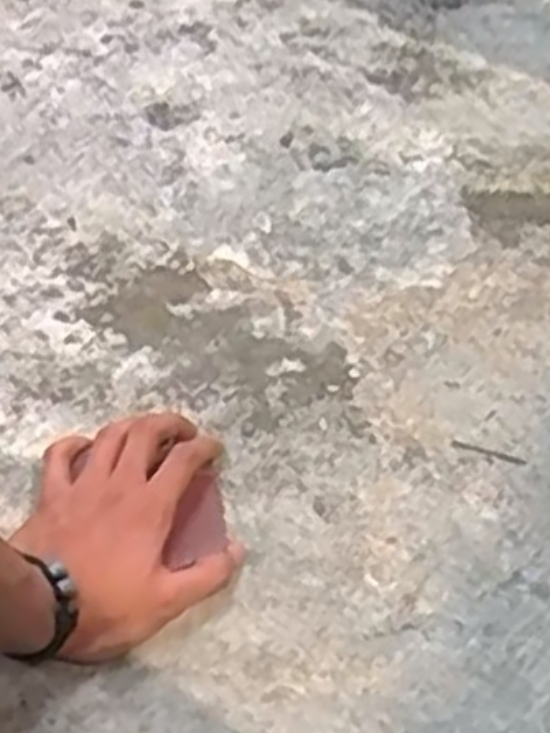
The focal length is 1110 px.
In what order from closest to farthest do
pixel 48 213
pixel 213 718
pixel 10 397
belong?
1. pixel 213 718
2. pixel 10 397
3. pixel 48 213

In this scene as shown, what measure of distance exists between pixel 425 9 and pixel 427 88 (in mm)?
133

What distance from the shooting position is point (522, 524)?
68.6cm

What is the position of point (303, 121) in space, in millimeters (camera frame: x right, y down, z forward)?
(24, -208, 967)

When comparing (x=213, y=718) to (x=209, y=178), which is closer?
(x=213, y=718)

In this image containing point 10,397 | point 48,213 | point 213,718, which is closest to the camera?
point 213,718

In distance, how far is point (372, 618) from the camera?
633 mm

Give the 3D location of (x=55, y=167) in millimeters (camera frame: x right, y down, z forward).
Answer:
(-179, -161, 908)

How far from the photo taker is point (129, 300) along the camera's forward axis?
31.78 inches

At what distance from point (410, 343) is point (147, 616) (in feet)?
0.984

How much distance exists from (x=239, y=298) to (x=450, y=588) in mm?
274

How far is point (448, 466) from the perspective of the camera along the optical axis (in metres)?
0.716

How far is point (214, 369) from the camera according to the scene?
2.500 ft

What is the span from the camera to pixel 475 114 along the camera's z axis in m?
0.981

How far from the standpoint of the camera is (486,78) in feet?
3.319

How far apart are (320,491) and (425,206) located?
0.305 metres

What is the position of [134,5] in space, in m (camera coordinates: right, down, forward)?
(-0.134, -0.339, 1.072)

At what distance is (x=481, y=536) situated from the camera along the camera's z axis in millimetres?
676

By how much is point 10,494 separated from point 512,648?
0.314 metres

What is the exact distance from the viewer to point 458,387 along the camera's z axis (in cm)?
76.4

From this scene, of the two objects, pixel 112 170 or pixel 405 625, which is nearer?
pixel 405 625

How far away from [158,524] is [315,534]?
10.1 cm

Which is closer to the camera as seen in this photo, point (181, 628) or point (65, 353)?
point (181, 628)
